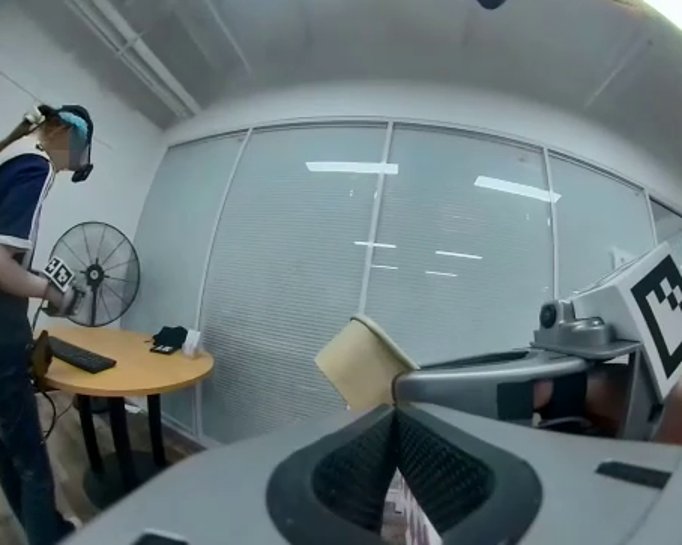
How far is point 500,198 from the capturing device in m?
1.092

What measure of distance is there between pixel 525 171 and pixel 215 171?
2195 millimetres

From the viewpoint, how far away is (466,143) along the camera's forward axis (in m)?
1.213

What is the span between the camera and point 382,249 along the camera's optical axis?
1.208m

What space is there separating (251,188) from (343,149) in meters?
0.666

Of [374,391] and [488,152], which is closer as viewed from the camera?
[374,391]

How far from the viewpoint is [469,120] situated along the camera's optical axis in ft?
4.053

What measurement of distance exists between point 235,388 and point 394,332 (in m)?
1.037

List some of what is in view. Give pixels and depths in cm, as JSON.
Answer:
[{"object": "container", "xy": [358, 361], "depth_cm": 13.2}]

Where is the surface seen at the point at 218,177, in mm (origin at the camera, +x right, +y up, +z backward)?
(-944, 714, -1637)

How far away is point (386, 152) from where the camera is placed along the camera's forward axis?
1.320 metres

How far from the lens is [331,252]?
1279 millimetres

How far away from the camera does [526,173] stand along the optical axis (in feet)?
3.535

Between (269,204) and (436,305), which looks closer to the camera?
(436,305)

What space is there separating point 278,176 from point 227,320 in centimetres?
97.6

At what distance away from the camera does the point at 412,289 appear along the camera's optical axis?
1.127 meters

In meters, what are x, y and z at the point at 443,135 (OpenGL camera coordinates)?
(0.627, 0.908, -1.260)
